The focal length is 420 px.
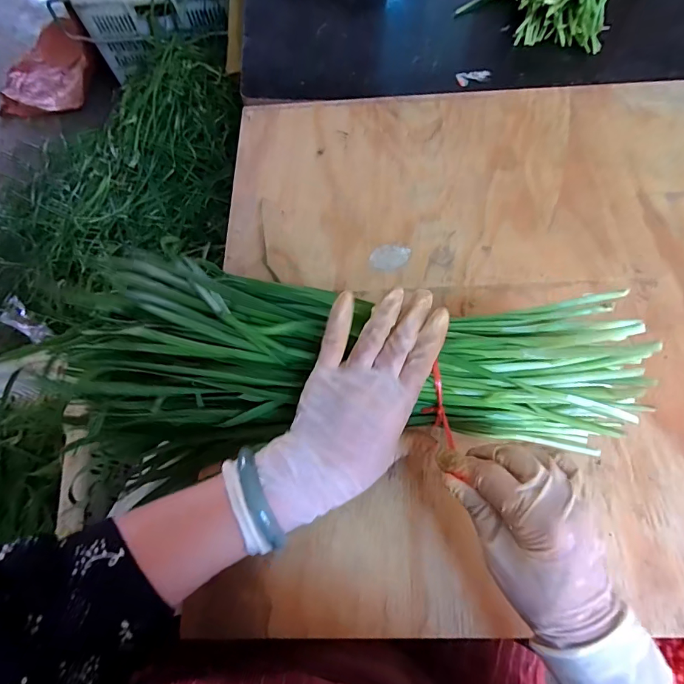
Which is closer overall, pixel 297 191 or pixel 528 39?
pixel 297 191

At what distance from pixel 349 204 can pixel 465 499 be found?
0.362 meters

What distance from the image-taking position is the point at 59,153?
1309 millimetres

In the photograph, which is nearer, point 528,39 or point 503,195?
point 503,195

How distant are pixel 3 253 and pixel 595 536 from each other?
1.419 m

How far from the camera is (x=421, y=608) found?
33.0 cm

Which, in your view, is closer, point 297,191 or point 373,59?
point 297,191

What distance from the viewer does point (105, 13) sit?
106.5 centimetres

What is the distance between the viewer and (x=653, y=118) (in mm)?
533

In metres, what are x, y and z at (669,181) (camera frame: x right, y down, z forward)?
(0.378, -0.185, 0.488)

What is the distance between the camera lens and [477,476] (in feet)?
0.800

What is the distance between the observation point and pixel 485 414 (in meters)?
0.311

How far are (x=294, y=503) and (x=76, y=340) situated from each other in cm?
24.8

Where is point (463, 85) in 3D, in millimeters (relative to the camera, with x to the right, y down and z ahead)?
(173, -365, 600)

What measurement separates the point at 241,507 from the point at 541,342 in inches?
8.87

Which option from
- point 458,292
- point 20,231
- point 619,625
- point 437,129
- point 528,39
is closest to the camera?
point 619,625

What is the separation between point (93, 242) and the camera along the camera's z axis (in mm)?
1018

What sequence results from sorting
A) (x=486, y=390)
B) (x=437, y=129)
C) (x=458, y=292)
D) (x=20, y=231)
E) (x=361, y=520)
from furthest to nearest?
(x=20, y=231)
(x=437, y=129)
(x=458, y=292)
(x=361, y=520)
(x=486, y=390)

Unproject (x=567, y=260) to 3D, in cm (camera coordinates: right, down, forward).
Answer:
(23.9, -8.6, 44.9)

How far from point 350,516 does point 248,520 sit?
130 millimetres

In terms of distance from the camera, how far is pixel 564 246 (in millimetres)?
457

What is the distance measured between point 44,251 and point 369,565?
119.9 cm

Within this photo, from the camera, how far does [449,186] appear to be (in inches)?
19.69
